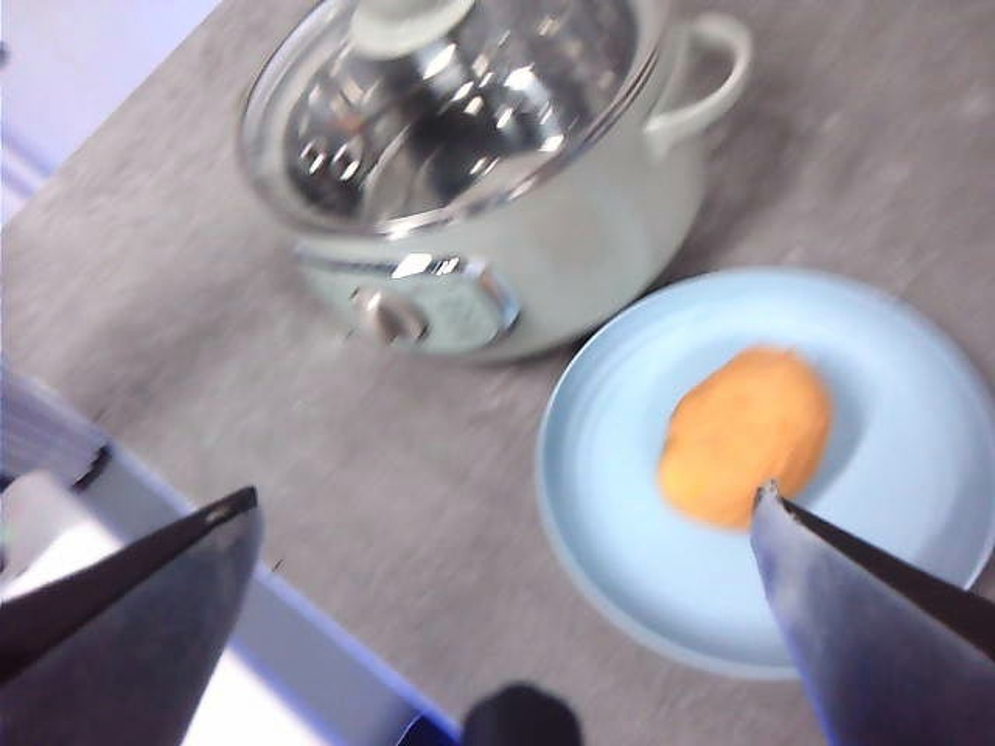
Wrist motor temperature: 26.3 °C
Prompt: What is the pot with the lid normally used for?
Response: It is normally used for cooking food.

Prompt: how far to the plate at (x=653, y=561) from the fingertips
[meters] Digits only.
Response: 0.219

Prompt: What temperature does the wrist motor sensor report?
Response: The wrist motor sensor reports 26.3 °C.

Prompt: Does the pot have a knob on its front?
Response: Yes, it does.

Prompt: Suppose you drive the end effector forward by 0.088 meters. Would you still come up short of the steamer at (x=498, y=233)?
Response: Yes

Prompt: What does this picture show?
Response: A gripper is held over a grey surface with a pale pot under a glass lid and a light blue plate holding an orange, lumpy item.

